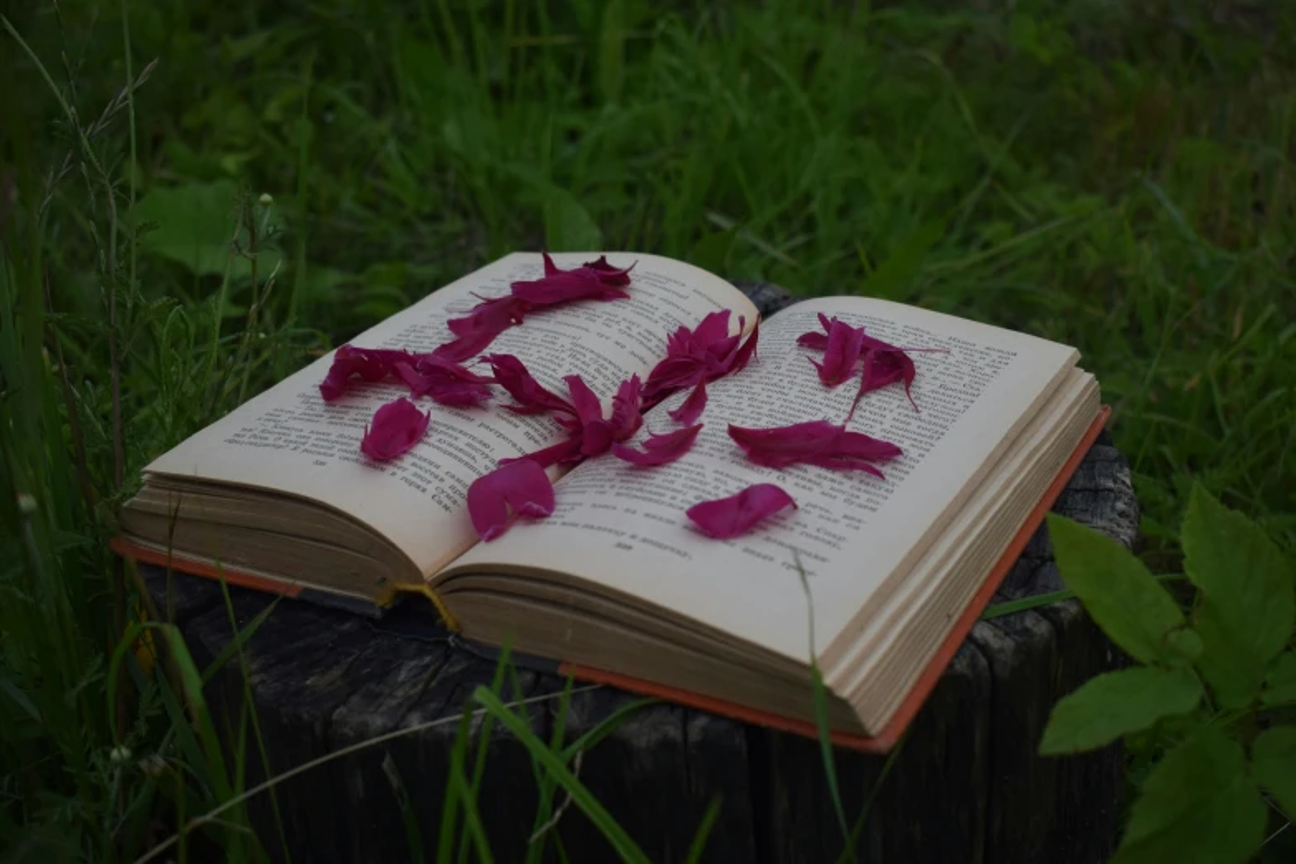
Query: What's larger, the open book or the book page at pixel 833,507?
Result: The open book
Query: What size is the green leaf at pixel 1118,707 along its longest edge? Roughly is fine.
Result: 4 cm
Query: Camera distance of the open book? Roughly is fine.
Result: 58 cm
